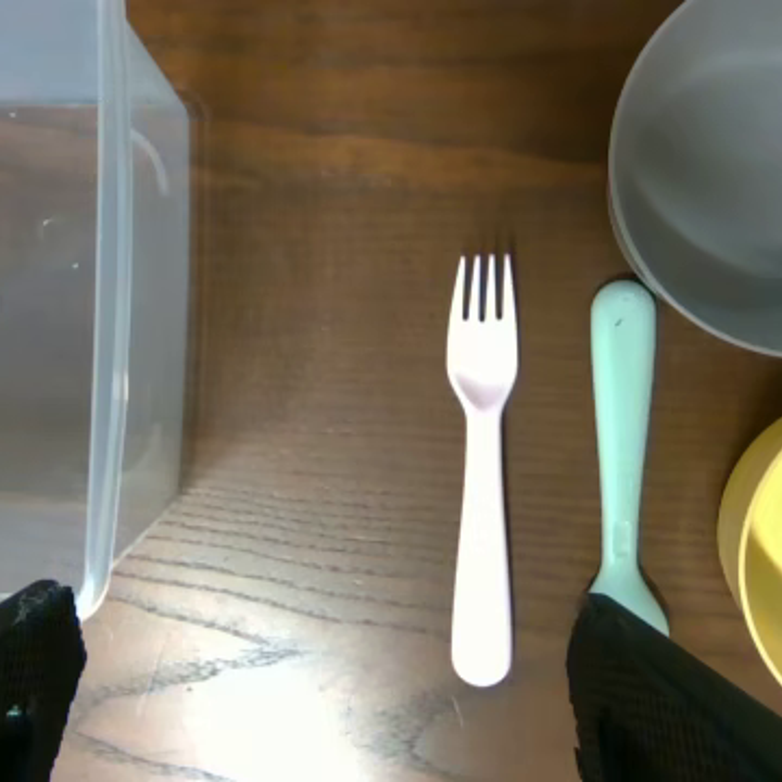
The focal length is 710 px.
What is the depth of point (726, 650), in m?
0.258
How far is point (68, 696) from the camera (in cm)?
9.4
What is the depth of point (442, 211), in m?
0.263
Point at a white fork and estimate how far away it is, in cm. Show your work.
Pixel: (483, 335)
Opposite edges: (482, 263), (482, 685)
Size in pixels = 685 - 263 = 422 px
True size ~ 15.8 cm
Depth = focal length * true size / size in pixels = 710 * 15.8 / 422 = 26.6 cm
